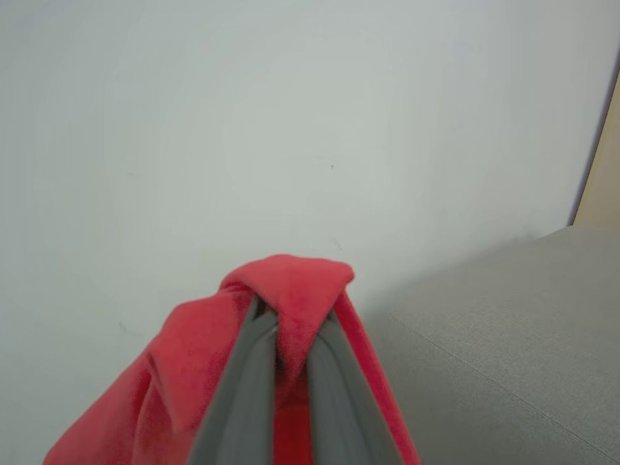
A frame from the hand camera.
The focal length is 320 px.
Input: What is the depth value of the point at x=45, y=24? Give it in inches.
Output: It's roughly 13.0 in from the lens.
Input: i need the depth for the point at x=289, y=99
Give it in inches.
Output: I'd estimate 21.2 in.
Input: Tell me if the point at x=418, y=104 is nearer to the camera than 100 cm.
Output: yes
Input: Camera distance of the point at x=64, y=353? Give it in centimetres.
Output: 43.1 cm from the camera.
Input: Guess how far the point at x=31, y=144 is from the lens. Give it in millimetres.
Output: Roughly 351 mm from the viewpoint.
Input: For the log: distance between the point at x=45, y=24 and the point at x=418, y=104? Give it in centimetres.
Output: Close to 66.5 cm.
